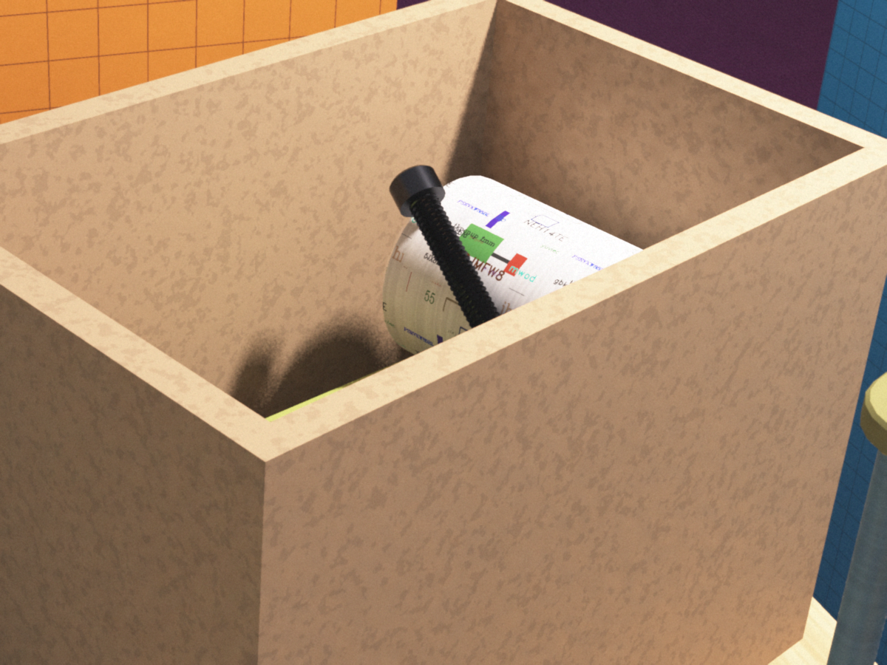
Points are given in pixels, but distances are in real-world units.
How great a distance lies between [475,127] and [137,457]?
0.315 m

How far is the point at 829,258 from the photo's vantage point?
63.4 cm

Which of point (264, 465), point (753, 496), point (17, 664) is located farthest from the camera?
point (753, 496)

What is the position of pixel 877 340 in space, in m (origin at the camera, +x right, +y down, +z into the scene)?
(0.272, 0.005, 1.165)

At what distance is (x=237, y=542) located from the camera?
47.5 centimetres

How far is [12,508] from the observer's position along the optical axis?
55.7 centimetres

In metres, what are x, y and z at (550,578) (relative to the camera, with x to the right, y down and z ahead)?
(0.034, 0.078, 0.583)

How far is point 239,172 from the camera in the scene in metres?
0.680

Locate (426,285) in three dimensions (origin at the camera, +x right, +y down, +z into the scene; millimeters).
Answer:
(-6, -18, 692)

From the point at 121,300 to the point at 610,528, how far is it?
195 millimetres

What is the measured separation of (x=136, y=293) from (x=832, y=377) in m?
0.254

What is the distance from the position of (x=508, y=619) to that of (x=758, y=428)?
0.129 meters

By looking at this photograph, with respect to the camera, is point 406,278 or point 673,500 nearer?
point 673,500

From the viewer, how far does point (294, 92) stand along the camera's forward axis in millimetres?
684

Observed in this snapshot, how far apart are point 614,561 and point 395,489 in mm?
134

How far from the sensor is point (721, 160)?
0.694 metres

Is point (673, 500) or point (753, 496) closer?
point (673, 500)

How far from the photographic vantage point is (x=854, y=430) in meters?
1.202

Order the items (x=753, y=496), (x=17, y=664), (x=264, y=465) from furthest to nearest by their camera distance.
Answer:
(x=753, y=496)
(x=17, y=664)
(x=264, y=465)

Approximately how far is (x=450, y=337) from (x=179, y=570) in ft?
0.697

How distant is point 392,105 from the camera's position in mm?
727

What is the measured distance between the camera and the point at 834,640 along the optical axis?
0.475 m

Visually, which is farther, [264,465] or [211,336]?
[211,336]
